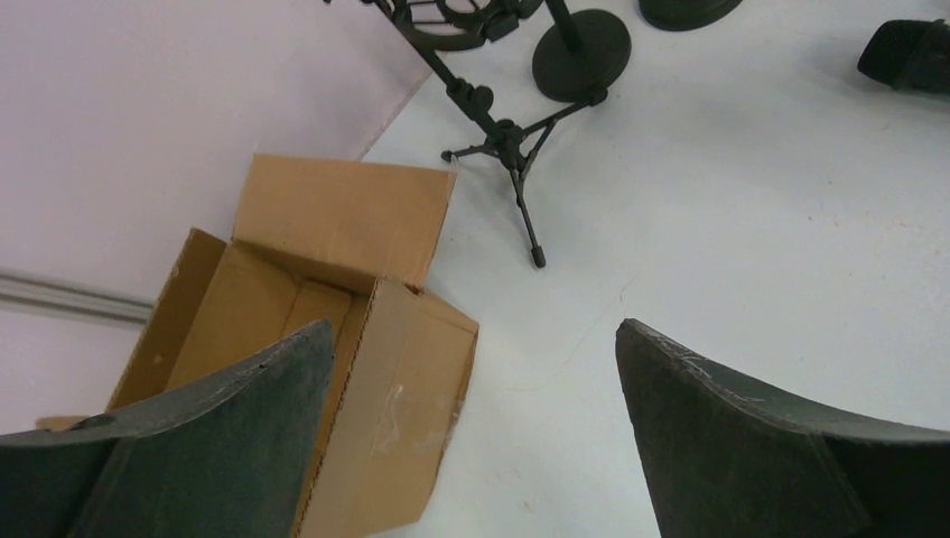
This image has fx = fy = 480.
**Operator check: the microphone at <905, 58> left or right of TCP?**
Right.

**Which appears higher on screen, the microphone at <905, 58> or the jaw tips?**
The microphone at <905, 58>.

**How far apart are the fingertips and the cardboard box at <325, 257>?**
34.3 cm.

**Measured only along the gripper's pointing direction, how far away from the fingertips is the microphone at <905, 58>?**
26.2 cm.

